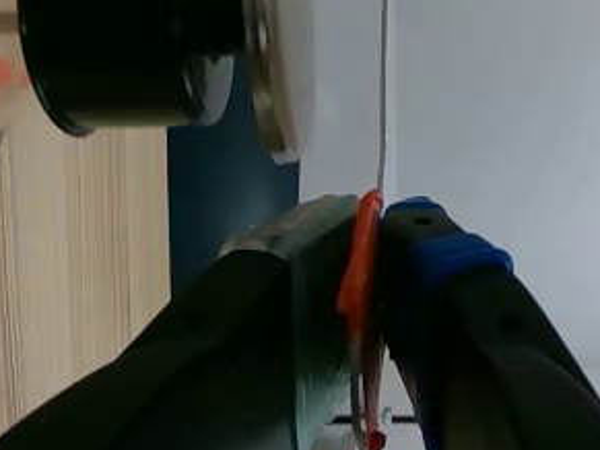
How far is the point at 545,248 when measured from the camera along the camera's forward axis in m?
1.817

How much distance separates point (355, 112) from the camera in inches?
57.80

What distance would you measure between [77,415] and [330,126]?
1453 mm

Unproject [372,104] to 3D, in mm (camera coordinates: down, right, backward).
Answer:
(-217, 131, -1444)

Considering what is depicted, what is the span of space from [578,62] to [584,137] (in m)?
0.204

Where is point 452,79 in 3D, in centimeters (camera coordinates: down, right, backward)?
(-25.1, 26.3, -136.6)

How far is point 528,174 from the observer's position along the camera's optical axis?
5.171ft

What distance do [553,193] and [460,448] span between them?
160.8 cm

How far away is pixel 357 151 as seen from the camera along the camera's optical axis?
5.149 ft

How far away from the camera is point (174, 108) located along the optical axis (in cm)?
13.8

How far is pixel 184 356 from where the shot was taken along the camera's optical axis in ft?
0.279

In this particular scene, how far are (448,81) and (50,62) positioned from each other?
1.293 meters

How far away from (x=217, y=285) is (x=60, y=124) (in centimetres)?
5.9

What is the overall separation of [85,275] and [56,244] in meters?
0.036

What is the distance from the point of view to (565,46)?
126.2 cm

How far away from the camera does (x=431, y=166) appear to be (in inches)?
62.39

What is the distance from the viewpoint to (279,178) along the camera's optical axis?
1.995 ft

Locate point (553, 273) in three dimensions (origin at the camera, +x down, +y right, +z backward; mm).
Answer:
(120, 621, -1915)
